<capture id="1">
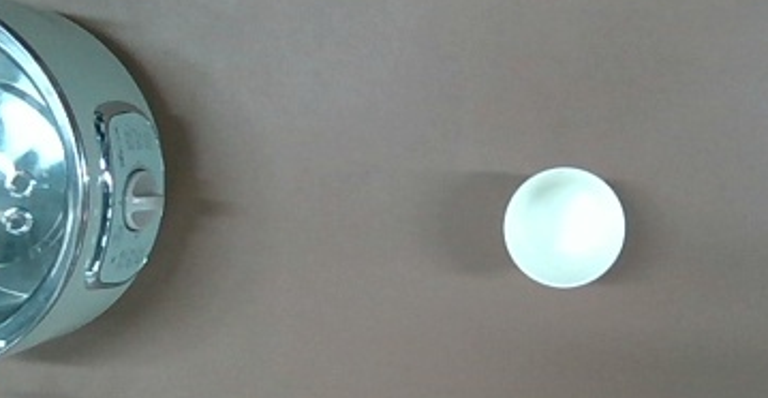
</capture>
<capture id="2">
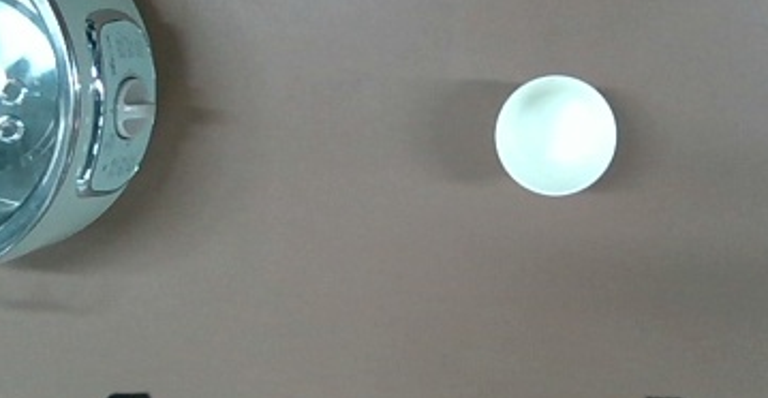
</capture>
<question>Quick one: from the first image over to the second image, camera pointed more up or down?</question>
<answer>Down.</answer>
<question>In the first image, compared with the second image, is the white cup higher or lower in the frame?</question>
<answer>Lower.</answer>
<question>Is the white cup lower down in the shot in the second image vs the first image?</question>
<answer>No.</answer>
